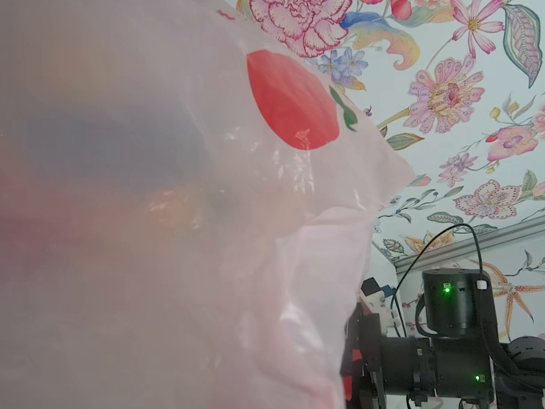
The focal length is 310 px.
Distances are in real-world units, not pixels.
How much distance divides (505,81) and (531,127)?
13.8 centimetres

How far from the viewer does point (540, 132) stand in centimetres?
56.1

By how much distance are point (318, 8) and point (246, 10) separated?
105mm

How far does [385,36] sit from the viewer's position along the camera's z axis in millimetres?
469

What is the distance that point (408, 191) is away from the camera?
0.727 meters

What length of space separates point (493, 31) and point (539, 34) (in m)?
0.075

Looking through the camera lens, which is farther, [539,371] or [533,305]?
[533,305]

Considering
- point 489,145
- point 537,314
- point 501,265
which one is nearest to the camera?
point 489,145

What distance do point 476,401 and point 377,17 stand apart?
0.485 meters

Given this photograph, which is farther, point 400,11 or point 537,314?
point 537,314

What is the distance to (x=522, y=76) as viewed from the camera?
48.6 centimetres

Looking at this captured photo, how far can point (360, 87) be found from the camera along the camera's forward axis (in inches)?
21.15

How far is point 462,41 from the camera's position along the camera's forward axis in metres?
0.458

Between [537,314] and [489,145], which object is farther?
[537,314]

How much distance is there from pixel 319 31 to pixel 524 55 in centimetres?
34.3

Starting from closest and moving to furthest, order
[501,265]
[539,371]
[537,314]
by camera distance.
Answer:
[539,371], [537,314], [501,265]

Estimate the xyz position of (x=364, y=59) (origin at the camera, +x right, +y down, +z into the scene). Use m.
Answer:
(0.154, -0.224, 0.499)

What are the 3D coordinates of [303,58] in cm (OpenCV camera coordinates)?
(5.5, -22.3, 50.7)

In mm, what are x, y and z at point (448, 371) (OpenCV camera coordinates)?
(180, 159, 288)

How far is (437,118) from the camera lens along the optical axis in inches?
22.32

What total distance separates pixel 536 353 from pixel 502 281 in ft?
2.035

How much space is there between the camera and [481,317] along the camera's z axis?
28.1cm

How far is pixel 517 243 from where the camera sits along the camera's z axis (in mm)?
764
